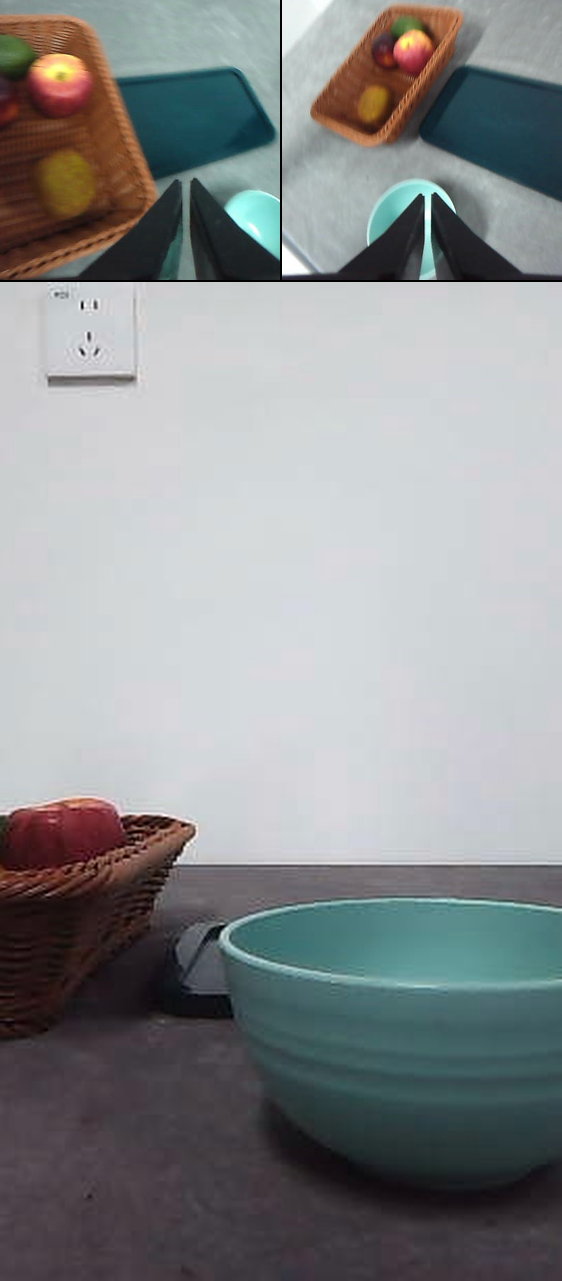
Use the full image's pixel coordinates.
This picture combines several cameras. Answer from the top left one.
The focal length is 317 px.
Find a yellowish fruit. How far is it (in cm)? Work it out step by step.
Pixel: (66, 182)
Edges: (52, 154), (82, 213)
Size in pixels = √((82 − 52)² + (213 − 154)²) = 66 px
Actual size ≈ 6.7 cm
Depth = focal length × actual size ÷ size in pixels = 317 × 6.7 ÷ 66 = 32.2 cm
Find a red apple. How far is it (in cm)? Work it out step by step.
Pixel: (59, 83)
Edges: (42, 56), (77, 110)
Size in pixels = √((77 − 42)² + (110 − 56)²) = 64 px
Actual size ≈ 7.1 cm
Depth = focal length × actual size ÷ size in pixels = 317 × 7.1 ÷ 64 = 35.2 cm
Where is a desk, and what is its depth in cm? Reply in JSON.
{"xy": [252, 21], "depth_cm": 71.6}
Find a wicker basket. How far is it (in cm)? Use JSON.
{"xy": [114, 133], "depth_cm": 37.3}
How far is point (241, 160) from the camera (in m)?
0.493
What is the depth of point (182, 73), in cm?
53.8
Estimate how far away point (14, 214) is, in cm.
32.4
